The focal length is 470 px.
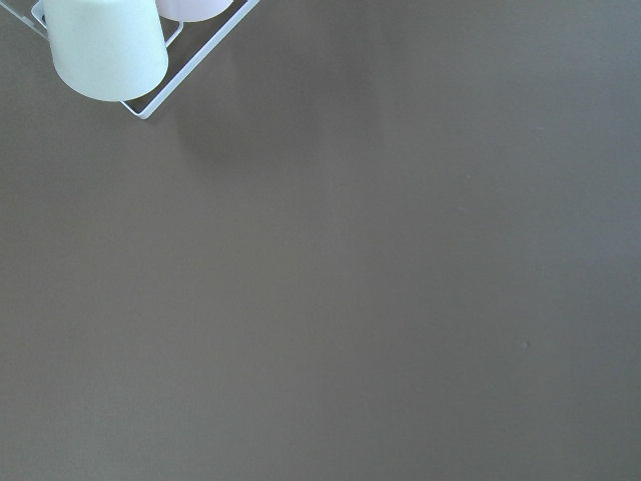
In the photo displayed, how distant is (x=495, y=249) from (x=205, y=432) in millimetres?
308

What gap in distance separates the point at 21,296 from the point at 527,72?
0.494 meters

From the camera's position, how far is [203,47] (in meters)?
0.411

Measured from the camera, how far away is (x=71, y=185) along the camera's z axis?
1.352ft

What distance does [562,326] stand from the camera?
16.63 inches

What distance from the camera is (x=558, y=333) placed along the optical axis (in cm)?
42.3

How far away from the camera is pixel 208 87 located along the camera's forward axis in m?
0.412

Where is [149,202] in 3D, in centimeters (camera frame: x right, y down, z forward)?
(-15.2, -3.6, 41.4)

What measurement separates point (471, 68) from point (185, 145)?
263 mm

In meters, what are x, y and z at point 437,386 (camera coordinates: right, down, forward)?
(0.105, 0.129, 0.421)

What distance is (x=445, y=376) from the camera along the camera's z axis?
421mm

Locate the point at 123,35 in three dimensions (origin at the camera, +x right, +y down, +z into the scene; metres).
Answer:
(-0.123, -0.129, 0.289)

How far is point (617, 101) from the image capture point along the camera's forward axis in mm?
419

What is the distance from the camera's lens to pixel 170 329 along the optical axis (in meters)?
0.416

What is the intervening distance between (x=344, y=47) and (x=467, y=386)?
0.323 meters

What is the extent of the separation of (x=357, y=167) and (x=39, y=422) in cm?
36.5

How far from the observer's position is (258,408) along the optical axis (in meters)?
0.419

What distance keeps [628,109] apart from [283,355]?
0.382m
